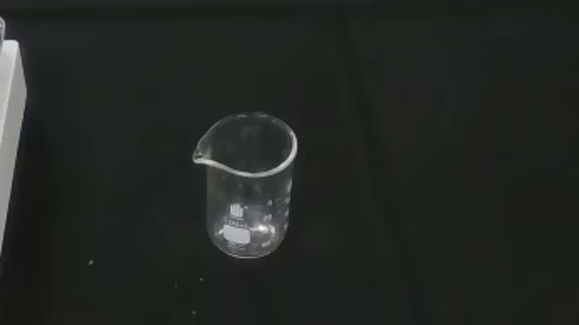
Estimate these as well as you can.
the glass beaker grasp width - 5 centimetres
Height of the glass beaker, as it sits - 7 centimetres
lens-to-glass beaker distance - 62 centimetres
